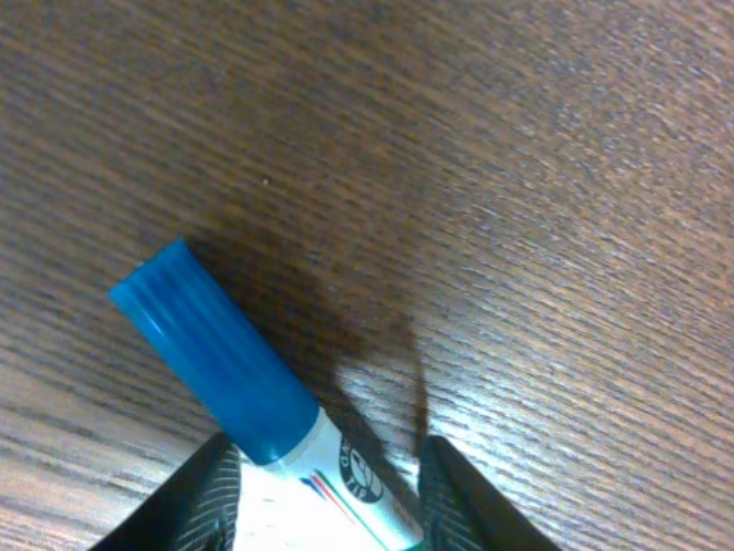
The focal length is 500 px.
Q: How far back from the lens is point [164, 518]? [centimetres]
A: 6.0 centimetres.
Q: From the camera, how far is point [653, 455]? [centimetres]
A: 11.2 centimetres.
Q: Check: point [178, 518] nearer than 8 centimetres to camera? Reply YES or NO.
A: YES.
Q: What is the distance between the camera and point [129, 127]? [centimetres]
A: 7.9 centimetres.
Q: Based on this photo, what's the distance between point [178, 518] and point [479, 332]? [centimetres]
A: 6.2 centimetres.
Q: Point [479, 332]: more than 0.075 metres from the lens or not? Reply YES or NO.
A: YES.
